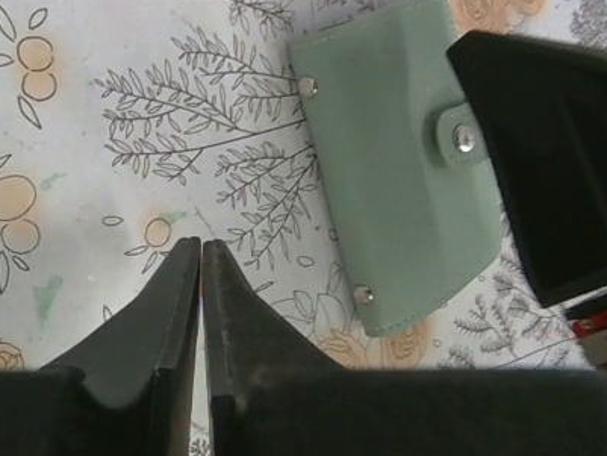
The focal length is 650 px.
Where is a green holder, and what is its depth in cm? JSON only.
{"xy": [407, 171], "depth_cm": 22.0}
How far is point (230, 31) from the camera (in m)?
0.199
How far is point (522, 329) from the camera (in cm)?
28.9
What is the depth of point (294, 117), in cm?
21.3
